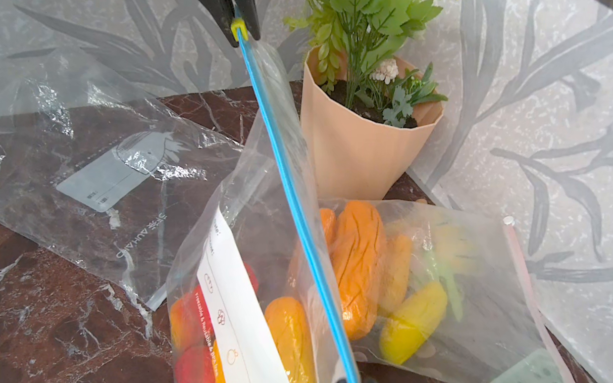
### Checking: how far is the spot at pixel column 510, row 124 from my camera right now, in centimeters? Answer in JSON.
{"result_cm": 48.0}

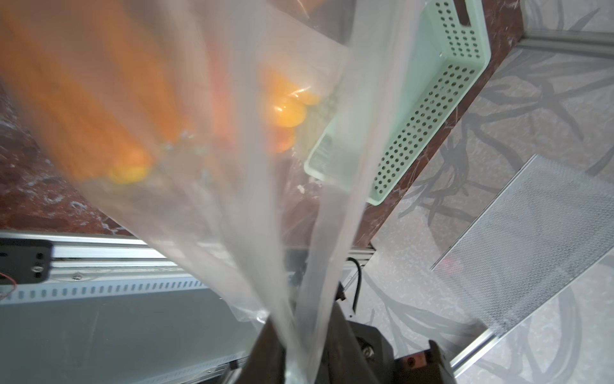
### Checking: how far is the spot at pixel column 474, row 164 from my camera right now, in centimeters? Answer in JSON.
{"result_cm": 64.3}

